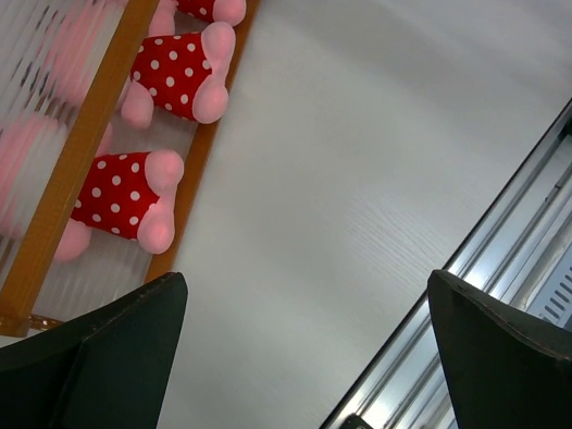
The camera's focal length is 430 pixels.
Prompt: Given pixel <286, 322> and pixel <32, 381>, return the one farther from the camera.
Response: pixel <286, 322>

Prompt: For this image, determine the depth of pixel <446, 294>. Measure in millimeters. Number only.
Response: 126

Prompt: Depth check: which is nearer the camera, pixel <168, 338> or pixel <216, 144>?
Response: pixel <168, 338>

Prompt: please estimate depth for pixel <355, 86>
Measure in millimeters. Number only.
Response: 510

